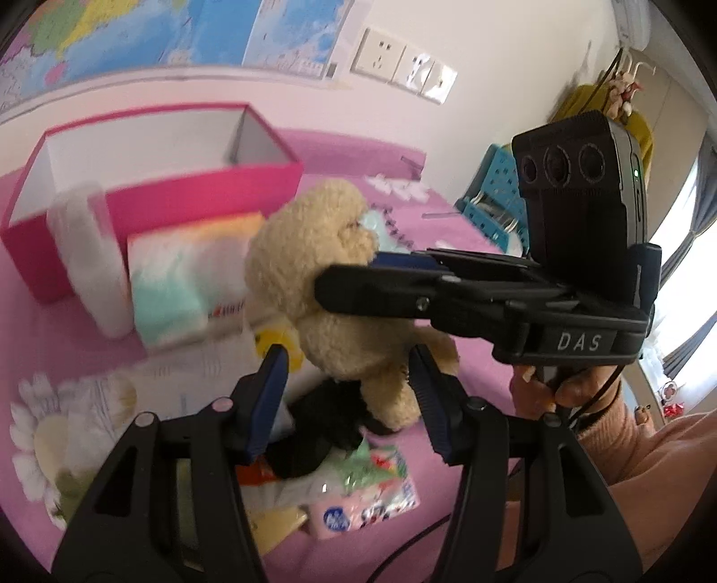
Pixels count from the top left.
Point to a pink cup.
pink cup not visible
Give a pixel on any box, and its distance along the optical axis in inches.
(x=148, y=202), 6 inches
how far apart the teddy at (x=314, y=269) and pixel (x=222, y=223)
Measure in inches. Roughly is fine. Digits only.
6
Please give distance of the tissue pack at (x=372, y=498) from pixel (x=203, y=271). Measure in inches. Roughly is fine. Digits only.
7
